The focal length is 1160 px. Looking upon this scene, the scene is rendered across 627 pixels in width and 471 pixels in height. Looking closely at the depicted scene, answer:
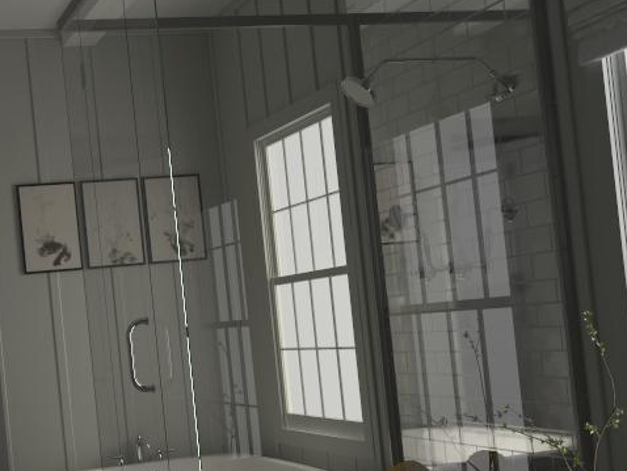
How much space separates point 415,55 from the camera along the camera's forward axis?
348 centimetres

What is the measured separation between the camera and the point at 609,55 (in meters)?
3.34

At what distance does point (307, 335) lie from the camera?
3259mm

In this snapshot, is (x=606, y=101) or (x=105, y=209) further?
(x=105, y=209)

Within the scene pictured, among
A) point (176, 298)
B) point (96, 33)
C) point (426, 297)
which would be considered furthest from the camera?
point (96, 33)

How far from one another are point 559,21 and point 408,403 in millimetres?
1196

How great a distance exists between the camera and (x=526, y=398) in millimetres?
3519

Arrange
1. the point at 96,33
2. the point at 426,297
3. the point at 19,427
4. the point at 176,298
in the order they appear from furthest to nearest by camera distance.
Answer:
the point at 19,427 > the point at 96,33 > the point at 426,297 > the point at 176,298

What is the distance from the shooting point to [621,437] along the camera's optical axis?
343cm

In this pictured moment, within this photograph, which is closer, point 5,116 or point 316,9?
point 316,9

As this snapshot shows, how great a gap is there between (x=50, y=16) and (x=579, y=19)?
3152 millimetres

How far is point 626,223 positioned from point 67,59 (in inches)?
80.1

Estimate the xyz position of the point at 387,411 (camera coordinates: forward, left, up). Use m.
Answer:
(3.34, -0.21, -0.50)

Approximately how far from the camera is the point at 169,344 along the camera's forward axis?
129 inches

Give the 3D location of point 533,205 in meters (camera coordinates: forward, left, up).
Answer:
(3.59, -0.64, 0.09)

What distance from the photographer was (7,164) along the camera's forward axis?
19.1ft

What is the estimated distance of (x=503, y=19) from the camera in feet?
11.9

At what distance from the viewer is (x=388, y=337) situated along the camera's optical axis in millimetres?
3360

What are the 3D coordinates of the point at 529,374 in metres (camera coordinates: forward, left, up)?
(3.53, -0.63, -0.41)

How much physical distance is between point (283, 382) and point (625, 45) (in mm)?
1274

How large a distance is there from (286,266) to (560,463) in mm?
1034

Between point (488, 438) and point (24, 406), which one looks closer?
point (488, 438)

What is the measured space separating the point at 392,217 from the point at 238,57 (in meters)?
0.64
